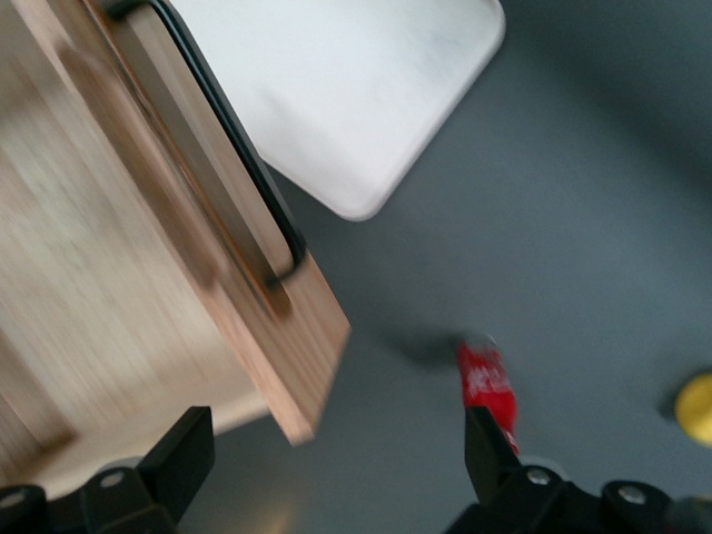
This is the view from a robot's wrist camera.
1. For this image, determine the depth of the handle seen at x=246, y=156. [cm] Leave out the unit.
20.7
2. nearer the camera? pixel x=267, y=99 or pixel x=146, y=119
pixel x=146, y=119
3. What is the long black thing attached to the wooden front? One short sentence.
It is a drawer handle.
4. Guess how far pixel x=492, y=195 is from the lens. [cm] Leave out the unit.
48.0
5. Depth of pixel x=625, y=322 from the viewer? [cm] Leave out the unit.
50.6
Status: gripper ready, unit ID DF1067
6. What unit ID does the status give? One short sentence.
The unit ID is DF1067.
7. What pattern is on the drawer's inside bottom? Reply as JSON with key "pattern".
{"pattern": "wood grain"}
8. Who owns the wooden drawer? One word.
Unknown
